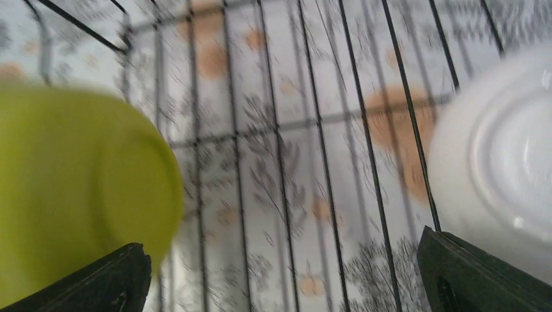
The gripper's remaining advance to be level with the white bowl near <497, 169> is 3.5cm.
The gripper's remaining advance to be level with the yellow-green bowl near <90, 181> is 1.2cm.
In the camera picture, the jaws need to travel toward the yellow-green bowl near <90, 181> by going up.
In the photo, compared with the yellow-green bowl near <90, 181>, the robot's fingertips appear lower.
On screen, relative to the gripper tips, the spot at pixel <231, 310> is lower.
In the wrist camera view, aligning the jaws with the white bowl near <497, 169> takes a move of 9.1cm to the right and 1.7cm up.
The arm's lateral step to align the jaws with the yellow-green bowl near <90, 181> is 6.8cm to the left.
